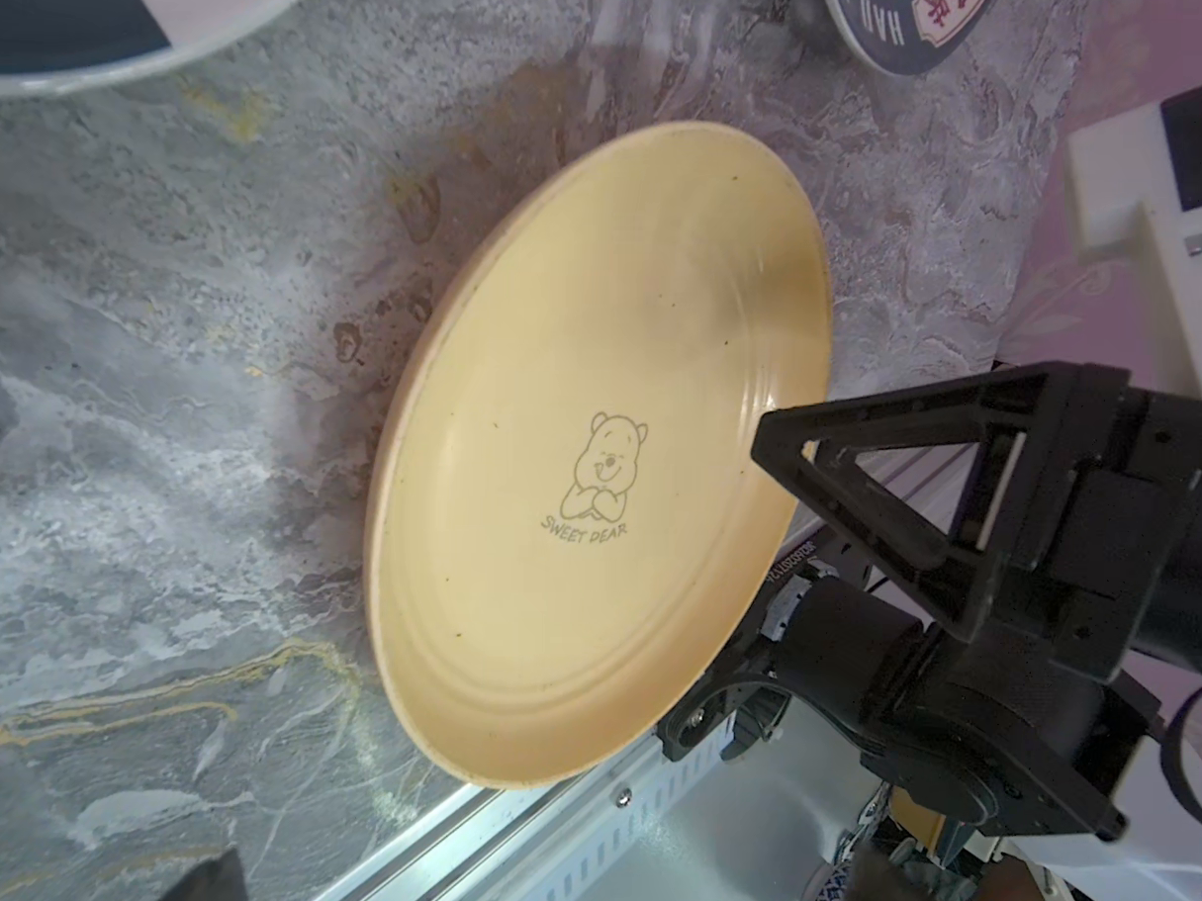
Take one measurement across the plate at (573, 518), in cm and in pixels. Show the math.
True size ≈ 18.8 cm
Opposite edges: (484, 783), (704, 123)
Apparent size = √((704 - 484)² + (783 - 123)²) = 696 px
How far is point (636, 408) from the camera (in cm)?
22.8
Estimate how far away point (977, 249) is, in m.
0.388
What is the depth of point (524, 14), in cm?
15.7
